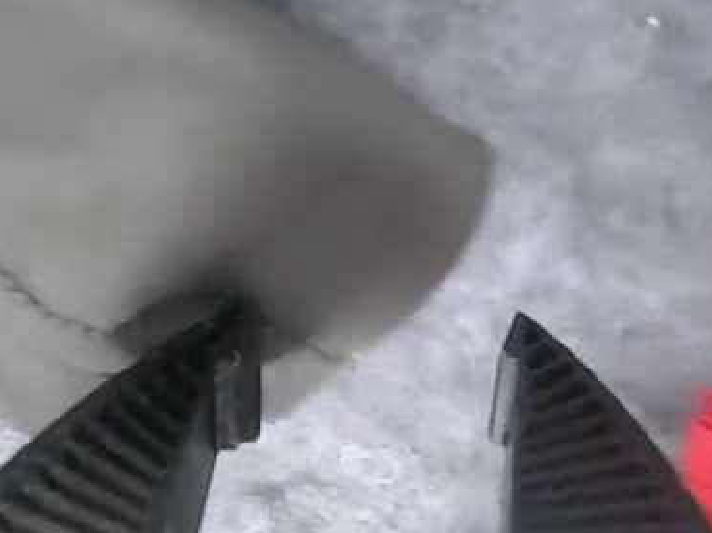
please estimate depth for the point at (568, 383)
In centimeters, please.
11.5

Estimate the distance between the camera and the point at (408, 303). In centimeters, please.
14.2

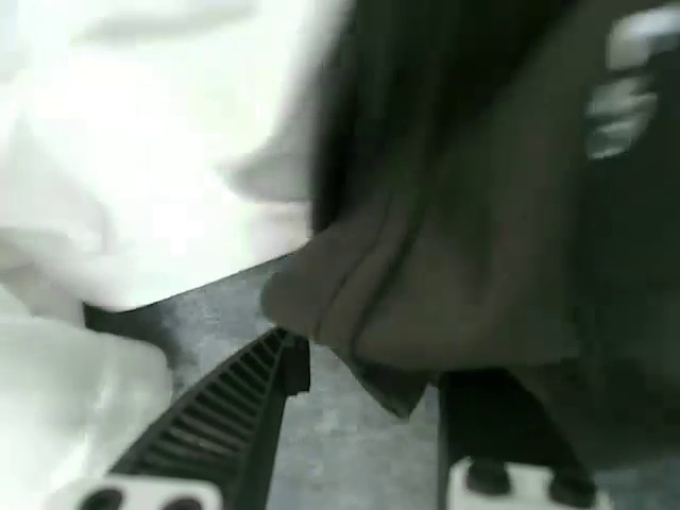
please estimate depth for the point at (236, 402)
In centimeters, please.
9.9

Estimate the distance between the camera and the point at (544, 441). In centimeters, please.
8.4

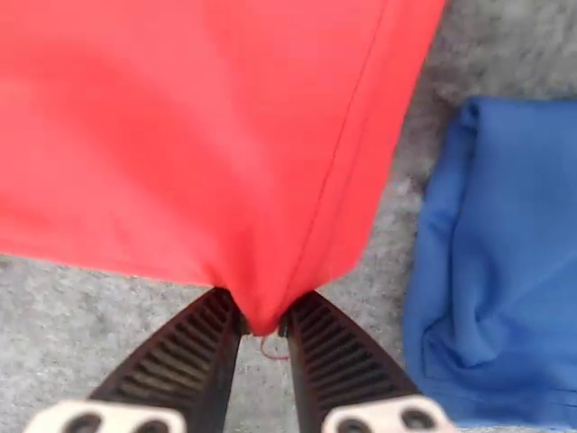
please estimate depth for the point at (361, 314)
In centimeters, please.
20.9

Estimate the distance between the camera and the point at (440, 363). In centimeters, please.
19.5

